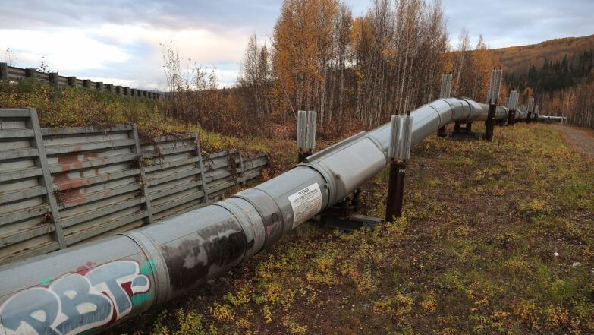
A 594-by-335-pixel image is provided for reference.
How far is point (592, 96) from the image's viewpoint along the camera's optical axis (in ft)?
175

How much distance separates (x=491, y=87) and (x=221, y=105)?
14.6 meters

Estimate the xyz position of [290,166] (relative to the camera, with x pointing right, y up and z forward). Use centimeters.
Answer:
(-28, 3, 1387)

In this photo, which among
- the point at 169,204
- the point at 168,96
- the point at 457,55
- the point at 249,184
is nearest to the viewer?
the point at 169,204

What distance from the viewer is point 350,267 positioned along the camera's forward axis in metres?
6.55

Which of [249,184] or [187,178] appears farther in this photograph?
[249,184]

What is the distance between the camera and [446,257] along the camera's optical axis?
6646mm

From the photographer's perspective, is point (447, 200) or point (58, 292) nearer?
point (58, 292)

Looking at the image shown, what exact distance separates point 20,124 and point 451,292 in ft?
28.1

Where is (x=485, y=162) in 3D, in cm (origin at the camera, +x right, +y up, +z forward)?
(783, 19, 1295)

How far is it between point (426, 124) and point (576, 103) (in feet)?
238

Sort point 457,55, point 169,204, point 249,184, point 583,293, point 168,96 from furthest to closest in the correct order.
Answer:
1. point 457,55
2. point 168,96
3. point 249,184
4. point 169,204
5. point 583,293

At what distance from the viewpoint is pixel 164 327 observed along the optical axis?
475 centimetres

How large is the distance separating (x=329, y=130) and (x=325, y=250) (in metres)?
15.5

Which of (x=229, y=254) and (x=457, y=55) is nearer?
(x=229, y=254)

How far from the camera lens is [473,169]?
494 inches

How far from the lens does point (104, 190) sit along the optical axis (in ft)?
23.9

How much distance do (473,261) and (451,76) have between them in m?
13.0

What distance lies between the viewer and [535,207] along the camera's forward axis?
827 centimetres

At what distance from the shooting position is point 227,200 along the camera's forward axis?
5.99m

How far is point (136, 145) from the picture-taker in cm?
814

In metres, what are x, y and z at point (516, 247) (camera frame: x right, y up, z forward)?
(4.76, -1.73, 6.75)

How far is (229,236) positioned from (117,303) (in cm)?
190
